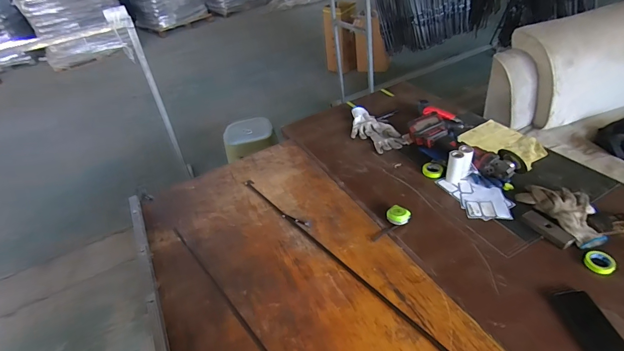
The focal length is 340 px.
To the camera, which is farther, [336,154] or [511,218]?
[336,154]

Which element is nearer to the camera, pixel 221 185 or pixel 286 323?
pixel 286 323

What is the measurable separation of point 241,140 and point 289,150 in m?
0.84

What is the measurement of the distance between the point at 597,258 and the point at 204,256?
998 millimetres

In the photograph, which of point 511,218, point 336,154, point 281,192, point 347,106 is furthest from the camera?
point 347,106

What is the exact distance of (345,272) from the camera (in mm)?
887

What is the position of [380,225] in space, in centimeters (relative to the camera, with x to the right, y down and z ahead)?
(20.0, 14.4, 99.3)

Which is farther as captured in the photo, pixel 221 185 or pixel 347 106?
pixel 347 106

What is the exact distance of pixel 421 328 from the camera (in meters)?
0.75

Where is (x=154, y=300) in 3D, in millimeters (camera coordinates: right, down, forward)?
(-401, 318, 866)

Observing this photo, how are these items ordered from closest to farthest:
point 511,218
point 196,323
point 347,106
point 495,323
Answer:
1. point 495,323
2. point 196,323
3. point 511,218
4. point 347,106

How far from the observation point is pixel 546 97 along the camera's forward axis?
167.1cm

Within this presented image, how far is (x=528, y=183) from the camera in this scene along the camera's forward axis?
3.430 ft

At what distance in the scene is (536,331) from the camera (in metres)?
0.69

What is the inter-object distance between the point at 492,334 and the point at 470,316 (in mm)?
52

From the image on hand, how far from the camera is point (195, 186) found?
48.90 inches

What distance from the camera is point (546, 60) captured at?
164.5cm

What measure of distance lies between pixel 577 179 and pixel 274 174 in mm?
987

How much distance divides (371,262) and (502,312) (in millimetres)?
311

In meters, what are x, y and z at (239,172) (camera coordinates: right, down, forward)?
(-0.273, -0.010, 1.284)

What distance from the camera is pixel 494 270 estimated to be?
845 mm

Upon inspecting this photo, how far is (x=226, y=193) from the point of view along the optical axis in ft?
3.93

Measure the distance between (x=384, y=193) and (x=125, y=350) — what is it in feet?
4.63
